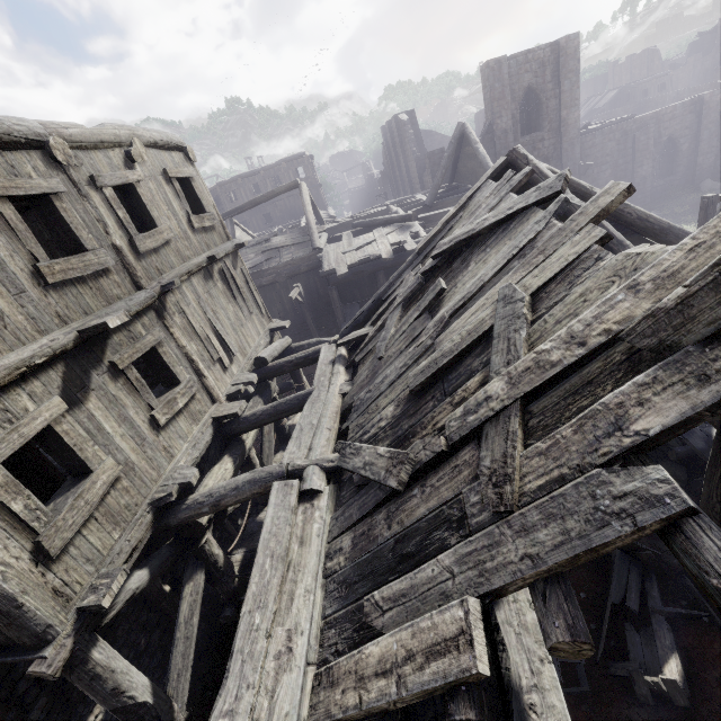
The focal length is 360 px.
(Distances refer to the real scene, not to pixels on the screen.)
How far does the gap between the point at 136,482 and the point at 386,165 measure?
47813mm

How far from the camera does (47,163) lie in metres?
5.75

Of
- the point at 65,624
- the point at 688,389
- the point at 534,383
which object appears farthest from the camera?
the point at 65,624

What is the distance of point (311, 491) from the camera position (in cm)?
497

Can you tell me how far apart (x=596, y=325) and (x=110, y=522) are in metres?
6.36

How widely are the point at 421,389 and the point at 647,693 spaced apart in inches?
256

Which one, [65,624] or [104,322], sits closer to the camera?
[65,624]

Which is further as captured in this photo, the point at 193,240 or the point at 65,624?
the point at 193,240

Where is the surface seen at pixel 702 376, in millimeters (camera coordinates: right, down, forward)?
(1825, 87, 1924)

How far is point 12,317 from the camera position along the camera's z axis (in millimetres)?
4645

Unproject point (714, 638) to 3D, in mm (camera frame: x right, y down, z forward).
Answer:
(6100, 4781, 6207)

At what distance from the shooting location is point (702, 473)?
9.42m

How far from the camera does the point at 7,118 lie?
5305 mm

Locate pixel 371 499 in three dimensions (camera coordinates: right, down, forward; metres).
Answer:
(0.12, 1.51, 3.91)

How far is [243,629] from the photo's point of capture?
11.8 feet

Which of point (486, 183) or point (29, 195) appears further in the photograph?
point (486, 183)

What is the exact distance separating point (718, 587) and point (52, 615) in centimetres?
597

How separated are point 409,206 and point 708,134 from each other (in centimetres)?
2401

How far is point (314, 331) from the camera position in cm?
1756

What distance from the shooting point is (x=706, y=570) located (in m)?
1.54

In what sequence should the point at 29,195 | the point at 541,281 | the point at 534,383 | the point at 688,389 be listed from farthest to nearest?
the point at 29,195
the point at 541,281
the point at 534,383
the point at 688,389

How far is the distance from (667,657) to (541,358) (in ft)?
22.4

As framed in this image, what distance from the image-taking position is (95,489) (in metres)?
4.96
